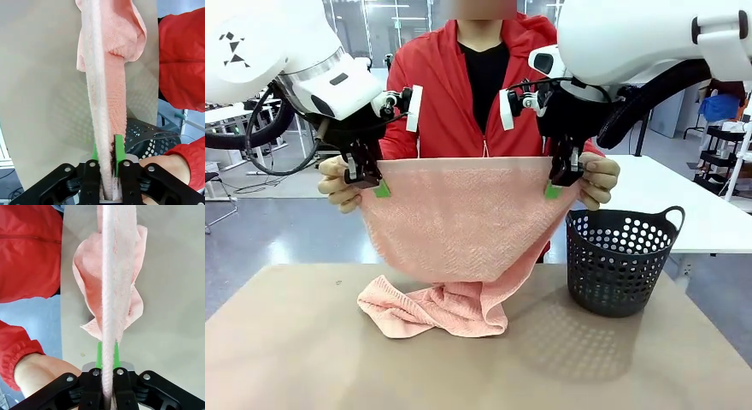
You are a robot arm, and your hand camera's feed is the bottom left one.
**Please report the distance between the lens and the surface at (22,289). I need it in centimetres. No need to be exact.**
51 cm

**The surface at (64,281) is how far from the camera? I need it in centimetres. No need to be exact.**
61 cm

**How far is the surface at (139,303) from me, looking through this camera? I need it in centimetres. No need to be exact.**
50 cm

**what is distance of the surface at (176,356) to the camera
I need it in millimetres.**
478 mm

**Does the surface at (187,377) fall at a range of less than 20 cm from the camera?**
nope

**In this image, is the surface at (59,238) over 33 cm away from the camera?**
yep

